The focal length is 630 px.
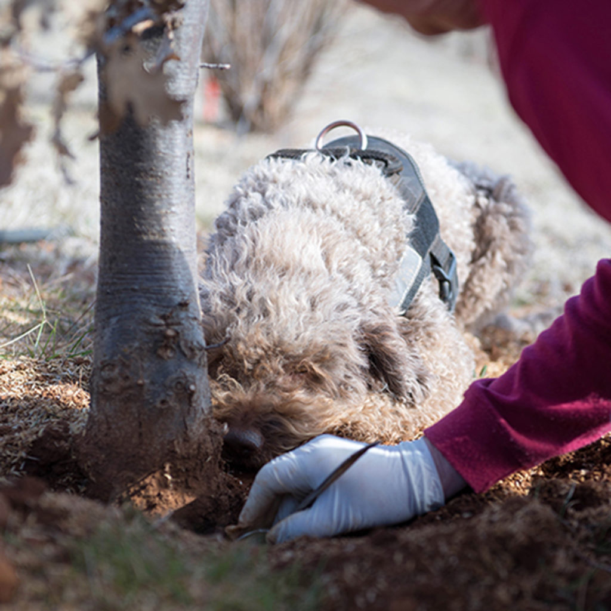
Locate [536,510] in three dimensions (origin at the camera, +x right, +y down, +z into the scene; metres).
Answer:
(0.51, 0.45, 1.39)

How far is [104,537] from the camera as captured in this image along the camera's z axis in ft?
3.92

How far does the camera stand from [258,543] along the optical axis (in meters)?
1.66

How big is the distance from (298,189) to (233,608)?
6.67ft

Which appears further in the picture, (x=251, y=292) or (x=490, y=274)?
(x=490, y=274)

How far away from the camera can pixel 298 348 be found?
2.31m

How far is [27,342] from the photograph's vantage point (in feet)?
9.12

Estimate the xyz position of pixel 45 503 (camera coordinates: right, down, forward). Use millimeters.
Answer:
(-539, 410, 1302)

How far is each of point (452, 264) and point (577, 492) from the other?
5.89ft

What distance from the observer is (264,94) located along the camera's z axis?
10.3 meters

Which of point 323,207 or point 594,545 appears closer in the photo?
point 594,545

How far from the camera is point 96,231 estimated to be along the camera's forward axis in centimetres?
479

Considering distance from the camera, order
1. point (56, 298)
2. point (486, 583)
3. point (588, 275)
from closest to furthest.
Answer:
point (486, 583)
point (56, 298)
point (588, 275)

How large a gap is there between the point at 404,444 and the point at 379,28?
16.7m

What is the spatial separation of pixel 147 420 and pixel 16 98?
85 cm

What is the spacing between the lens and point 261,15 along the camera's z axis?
31.3 ft

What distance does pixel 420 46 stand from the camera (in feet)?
83.1

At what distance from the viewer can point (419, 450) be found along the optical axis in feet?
5.99

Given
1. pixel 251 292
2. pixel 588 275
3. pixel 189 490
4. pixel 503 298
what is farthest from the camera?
pixel 588 275

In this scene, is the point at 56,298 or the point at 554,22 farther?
the point at 56,298

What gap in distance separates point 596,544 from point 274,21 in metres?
9.57

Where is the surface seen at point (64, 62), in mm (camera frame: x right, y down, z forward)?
(-470, -475, 1226)

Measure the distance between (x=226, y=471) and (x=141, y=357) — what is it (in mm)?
649
